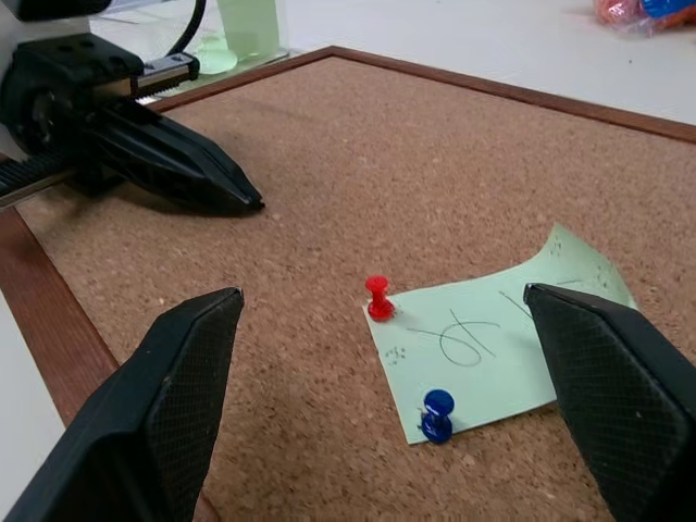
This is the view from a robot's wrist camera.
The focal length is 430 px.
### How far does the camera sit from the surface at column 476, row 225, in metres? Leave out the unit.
0.168

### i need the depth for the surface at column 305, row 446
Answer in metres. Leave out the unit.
0.104

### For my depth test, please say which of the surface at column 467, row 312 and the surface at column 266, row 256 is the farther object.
surface at column 266, row 256

